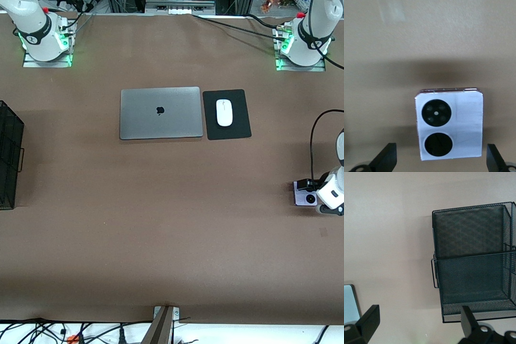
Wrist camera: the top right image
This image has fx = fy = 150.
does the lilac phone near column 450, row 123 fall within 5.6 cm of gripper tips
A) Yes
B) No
A) Yes

